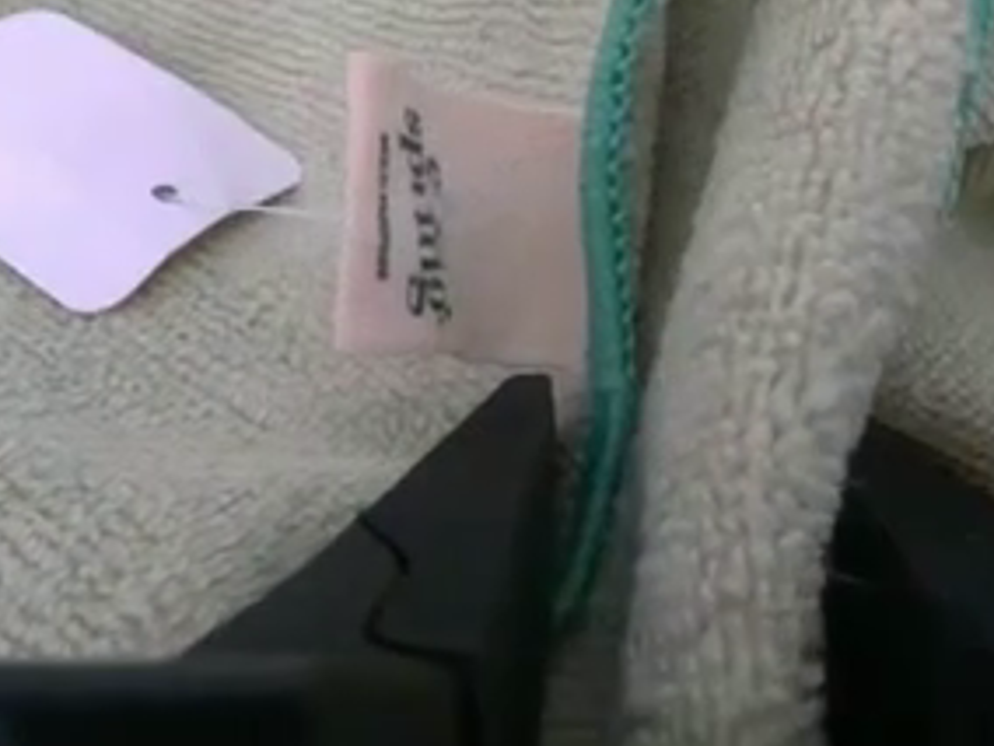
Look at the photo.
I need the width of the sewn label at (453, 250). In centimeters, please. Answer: 2.5 cm or so.
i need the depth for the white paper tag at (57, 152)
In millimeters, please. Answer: Approximately 135 mm.
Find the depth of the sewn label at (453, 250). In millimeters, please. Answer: 123 mm.
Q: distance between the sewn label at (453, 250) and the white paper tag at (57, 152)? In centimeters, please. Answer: About 5.1 cm, straight-line.
